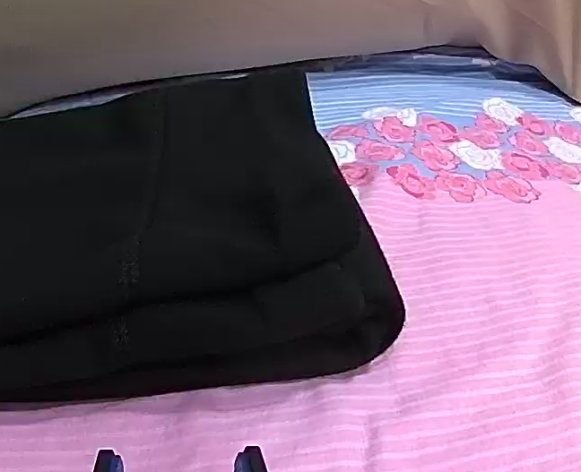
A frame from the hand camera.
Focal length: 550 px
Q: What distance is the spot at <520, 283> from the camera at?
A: ~25.3 centimeters
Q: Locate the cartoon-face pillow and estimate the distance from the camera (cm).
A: There isn't a cartoon-face pillow in this view.
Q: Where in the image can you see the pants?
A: <54, 252>
